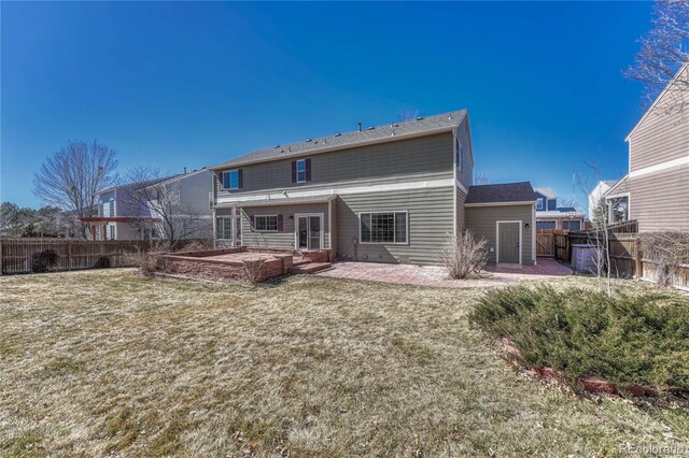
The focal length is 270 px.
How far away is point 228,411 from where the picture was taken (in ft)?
8.74

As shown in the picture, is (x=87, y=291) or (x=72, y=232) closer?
(x=87, y=291)

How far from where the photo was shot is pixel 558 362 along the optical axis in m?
2.89

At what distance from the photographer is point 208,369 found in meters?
3.49

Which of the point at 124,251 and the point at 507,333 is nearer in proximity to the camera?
the point at 507,333

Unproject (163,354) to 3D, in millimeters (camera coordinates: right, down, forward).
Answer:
(-2643, 1828, 3934)

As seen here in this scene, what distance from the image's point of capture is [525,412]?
2.57 metres

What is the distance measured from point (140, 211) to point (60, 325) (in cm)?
2179

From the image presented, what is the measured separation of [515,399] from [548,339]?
1.08m

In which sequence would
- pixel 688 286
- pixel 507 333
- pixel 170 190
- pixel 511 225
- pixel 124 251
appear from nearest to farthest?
pixel 507 333, pixel 688 286, pixel 511 225, pixel 124 251, pixel 170 190

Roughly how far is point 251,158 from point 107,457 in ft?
56.0

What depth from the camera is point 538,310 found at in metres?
4.11

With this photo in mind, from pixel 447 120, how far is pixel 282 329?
1198 cm

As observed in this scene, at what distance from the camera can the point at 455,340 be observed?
13.9ft

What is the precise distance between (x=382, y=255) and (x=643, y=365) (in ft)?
33.2

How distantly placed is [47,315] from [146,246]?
1048 centimetres

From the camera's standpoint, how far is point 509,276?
944 cm

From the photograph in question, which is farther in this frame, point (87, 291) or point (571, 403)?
point (87, 291)

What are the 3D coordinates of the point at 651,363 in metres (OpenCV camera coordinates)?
(3.03, 1.33, 2.66)

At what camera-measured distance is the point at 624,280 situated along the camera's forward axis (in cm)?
866

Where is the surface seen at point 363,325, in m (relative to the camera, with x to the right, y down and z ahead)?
(0.34, 1.76, 4.94)

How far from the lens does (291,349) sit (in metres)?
4.00

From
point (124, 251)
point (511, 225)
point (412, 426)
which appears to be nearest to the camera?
point (412, 426)
